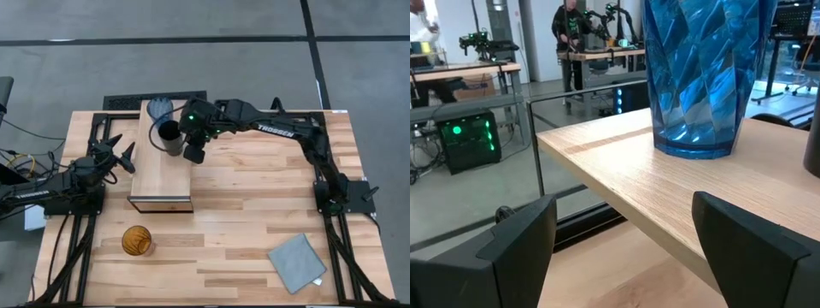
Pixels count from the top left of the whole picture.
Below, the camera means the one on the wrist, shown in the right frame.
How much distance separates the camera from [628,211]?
0.165 m

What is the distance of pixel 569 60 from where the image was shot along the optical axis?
327.7 cm

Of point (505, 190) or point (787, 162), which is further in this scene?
point (505, 190)

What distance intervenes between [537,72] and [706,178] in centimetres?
549.4

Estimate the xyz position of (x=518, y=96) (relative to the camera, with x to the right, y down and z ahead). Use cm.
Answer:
(-93.0, -54.8, 261.5)

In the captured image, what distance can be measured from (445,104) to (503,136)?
2.620ft

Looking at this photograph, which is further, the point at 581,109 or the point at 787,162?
the point at 581,109

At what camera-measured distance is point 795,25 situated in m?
3.638

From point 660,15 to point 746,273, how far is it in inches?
6.21

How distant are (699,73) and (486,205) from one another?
81.77 inches

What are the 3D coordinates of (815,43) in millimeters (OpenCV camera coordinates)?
(2636, -1461, 3803)

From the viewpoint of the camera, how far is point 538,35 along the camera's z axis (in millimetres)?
5009

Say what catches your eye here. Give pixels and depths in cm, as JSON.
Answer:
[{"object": "blue cup", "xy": [707, 68], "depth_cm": 18.0}]

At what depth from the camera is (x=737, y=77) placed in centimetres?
18.1

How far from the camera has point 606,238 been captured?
0.345 metres

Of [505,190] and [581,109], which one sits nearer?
[505,190]

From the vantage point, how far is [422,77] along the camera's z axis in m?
2.101

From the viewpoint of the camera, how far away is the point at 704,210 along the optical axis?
97mm
